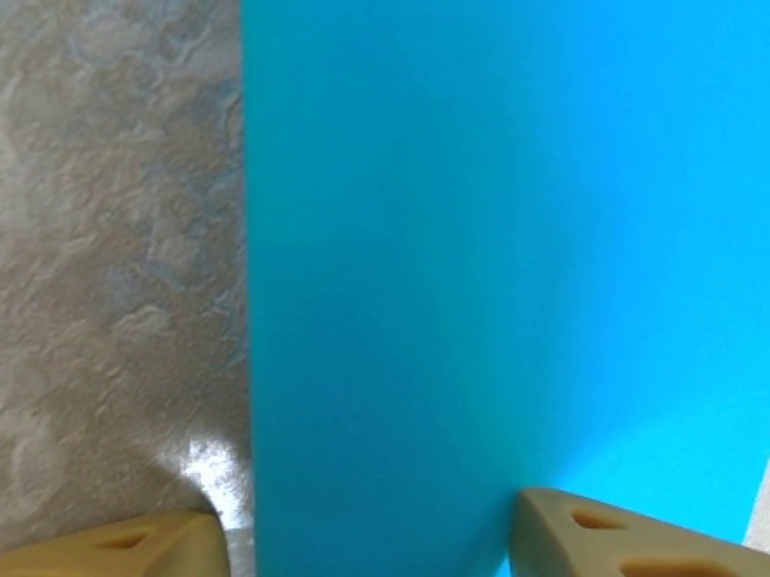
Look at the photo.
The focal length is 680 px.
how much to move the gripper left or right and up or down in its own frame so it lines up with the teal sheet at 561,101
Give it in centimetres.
right 2; up 6
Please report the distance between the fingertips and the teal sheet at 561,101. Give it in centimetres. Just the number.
6
